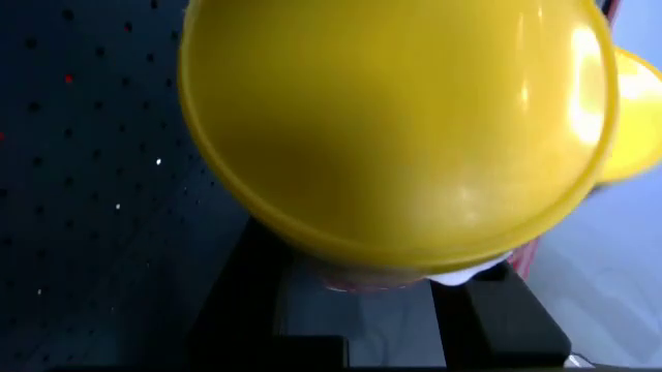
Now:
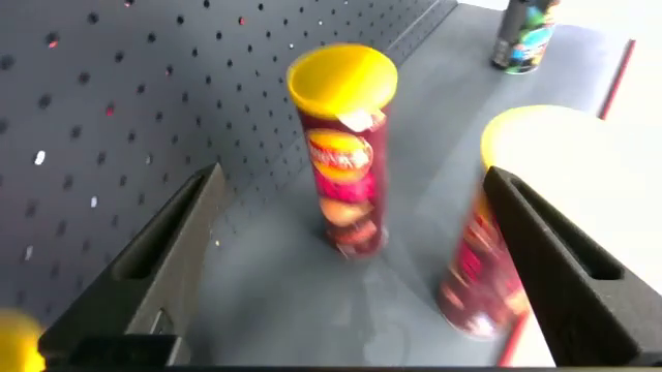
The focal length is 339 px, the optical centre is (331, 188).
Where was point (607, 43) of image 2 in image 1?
out of view
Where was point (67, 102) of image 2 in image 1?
out of view
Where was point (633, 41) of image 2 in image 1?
out of view
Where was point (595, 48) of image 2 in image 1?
out of view
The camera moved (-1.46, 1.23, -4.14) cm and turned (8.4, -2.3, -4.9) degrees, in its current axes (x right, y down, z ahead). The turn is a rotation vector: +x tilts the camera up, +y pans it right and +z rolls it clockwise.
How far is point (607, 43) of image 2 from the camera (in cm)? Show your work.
Same point in image 1: out of view, so can't triangulate
Depth ~ 53.9 cm
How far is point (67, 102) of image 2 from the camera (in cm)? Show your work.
Same point in image 1: out of view, so can't triangulate
Depth ~ 22.7 cm
